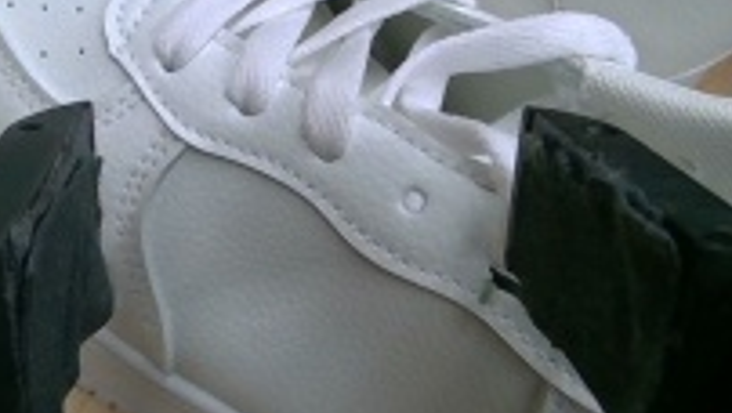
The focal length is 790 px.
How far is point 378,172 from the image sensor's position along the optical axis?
0.13 meters

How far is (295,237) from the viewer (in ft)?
0.44

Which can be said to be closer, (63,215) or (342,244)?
(63,215)

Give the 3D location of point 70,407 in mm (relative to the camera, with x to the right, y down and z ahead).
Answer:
(-65, 44, 167)

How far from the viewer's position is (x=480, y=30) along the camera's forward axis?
0.14 meters

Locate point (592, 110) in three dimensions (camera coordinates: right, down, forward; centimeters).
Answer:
(3.8, -1.7, 14.4)

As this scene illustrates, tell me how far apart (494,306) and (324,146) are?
0.04m

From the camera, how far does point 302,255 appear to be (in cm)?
13.4

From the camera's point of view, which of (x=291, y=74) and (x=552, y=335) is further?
(x=291, y=74)

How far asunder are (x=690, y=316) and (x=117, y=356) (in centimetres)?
10.8

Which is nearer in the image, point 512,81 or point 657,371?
point 657,371

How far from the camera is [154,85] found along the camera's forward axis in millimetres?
135

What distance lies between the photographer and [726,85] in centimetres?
33.2

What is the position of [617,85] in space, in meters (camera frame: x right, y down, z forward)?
(0.042, -0.021, 0.141)

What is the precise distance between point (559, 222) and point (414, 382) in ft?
0.16

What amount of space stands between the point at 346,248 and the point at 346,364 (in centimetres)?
2.1

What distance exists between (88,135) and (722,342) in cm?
7.4

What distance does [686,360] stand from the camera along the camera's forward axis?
0.08 metres

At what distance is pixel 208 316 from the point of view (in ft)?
0.46

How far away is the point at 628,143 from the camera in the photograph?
0.315ft

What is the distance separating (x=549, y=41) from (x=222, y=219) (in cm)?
6.4
